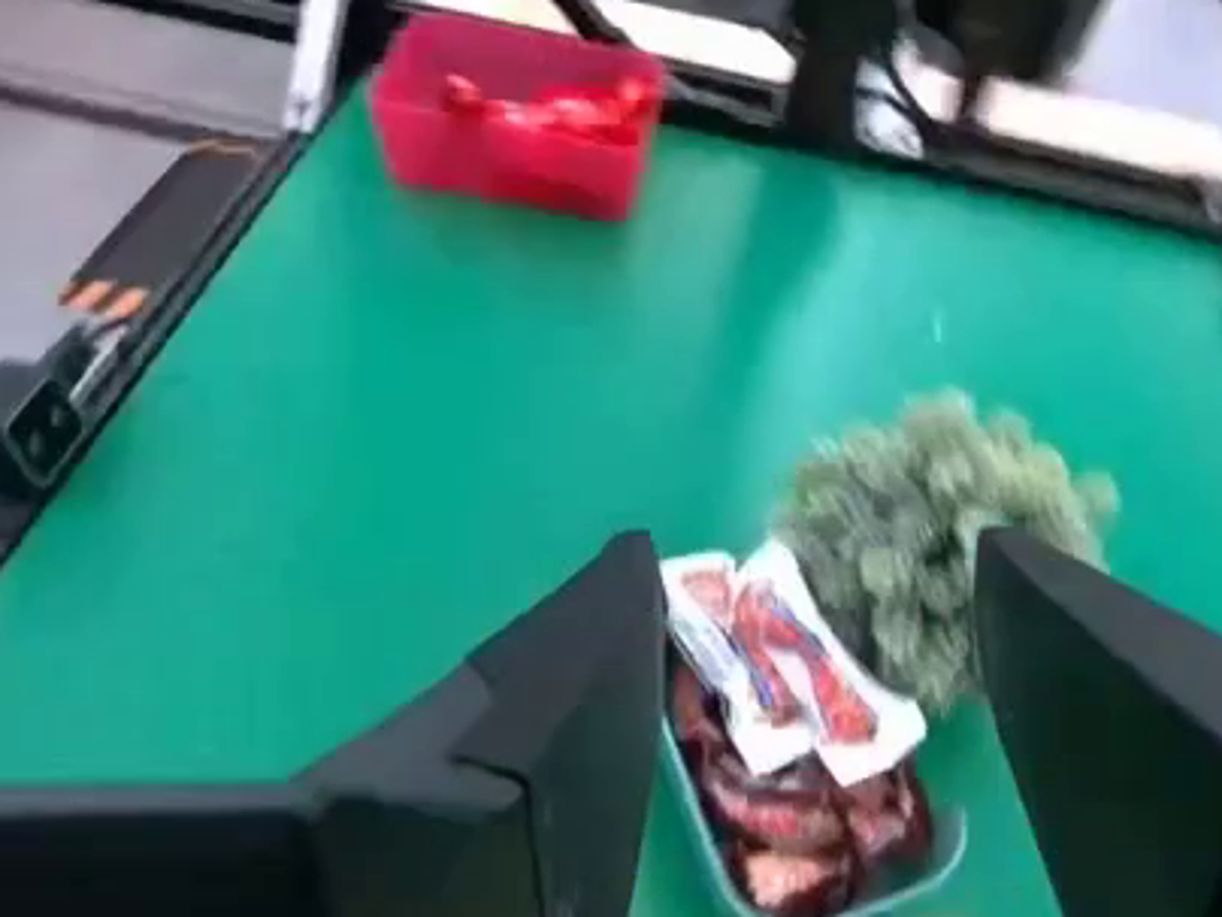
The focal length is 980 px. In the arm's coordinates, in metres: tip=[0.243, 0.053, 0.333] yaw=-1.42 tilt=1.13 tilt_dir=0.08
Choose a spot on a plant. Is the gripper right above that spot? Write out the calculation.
Plant: pixel (899, 488)
Where the gripper would land: below the picture
Offset right in the picture ≈ 0.096 m
Offset up in the picture ≈ 0.201 m
Picture right, in the arm's axes = (cos(yaw), sin(yaw)) = (cos(-1.42), sin(-1.42)) = (0.150, -0.989)
Picture up, in the arm's axes = (-sin(yaw), cos(yaw)) = (0.989, 0.150)
Move = offset right * picture right + offset up * picture up = 0.096 * (0.150, -0.989) + 0.201 * (0.989, 0.150) = (0.213, -0.065) m
Target = tip + move = (0.243, 0.053) + (0.213, -0.065) = (0.456, -0.012) m
Distance to move = sqrt(0.213^2 + (-0.065)^2) = 0.223 m
Lined up (within 0.02 m)? 0.223 >= 0.02, so no
